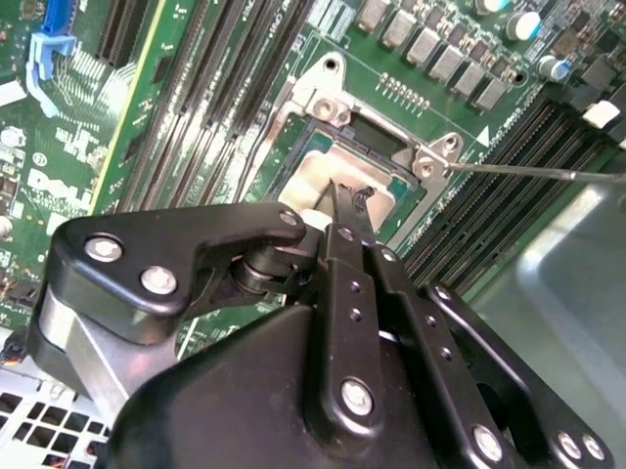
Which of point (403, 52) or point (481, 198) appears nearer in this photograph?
point (403, 52)

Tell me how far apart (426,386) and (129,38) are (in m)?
0.136

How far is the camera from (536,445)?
0.080 metres

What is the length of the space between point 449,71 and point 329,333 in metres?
0.106

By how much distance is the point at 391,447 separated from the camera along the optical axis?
0.210 feet

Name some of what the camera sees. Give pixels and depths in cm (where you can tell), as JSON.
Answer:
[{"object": "chip", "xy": [314, 177], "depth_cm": 15.1}, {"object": "thin wire lever", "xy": [548, 173]}]

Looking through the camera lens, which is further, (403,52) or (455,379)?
(403,52)

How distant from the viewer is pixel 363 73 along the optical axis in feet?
0.456

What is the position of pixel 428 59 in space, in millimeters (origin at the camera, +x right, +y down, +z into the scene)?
(41, -60, 133)

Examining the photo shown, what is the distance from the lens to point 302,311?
0.279 ft

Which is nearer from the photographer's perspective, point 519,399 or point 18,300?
point 519,399

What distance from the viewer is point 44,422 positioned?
0.228 metres

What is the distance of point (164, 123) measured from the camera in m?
0.142

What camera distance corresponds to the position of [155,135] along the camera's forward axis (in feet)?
0.473

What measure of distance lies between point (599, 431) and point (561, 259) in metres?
0.069

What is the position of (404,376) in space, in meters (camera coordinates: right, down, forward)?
(0.020, 0.031, 0.082)

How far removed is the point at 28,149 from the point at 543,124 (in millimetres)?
201

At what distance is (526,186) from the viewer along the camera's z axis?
161 mm
